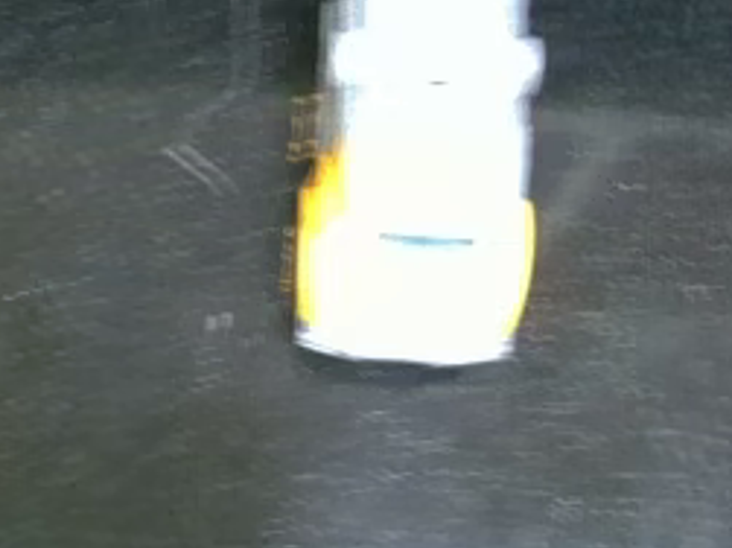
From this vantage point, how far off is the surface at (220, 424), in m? 0.279 m
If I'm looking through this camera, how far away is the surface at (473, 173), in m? 0.246 m
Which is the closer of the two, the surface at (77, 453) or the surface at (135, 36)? the surface at (77, 453)
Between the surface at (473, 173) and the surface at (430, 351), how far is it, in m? 0.052 m
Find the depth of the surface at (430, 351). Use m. 0.268 m
